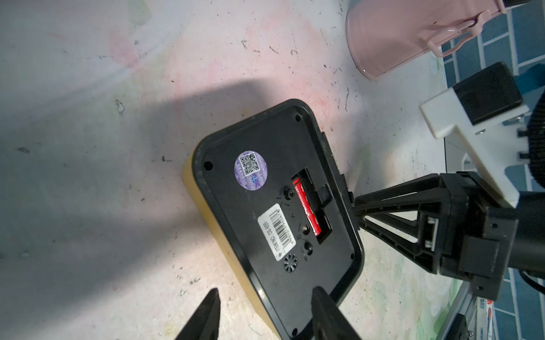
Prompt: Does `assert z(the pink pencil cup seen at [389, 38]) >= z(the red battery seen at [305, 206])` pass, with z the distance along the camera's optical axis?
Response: Yes.

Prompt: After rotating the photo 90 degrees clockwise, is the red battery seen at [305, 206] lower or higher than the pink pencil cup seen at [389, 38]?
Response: Higher.

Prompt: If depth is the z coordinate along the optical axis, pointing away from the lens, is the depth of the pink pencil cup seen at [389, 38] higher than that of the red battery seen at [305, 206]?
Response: Yes.

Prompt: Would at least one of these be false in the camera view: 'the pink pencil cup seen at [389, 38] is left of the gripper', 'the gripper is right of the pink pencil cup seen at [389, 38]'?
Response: Yes.

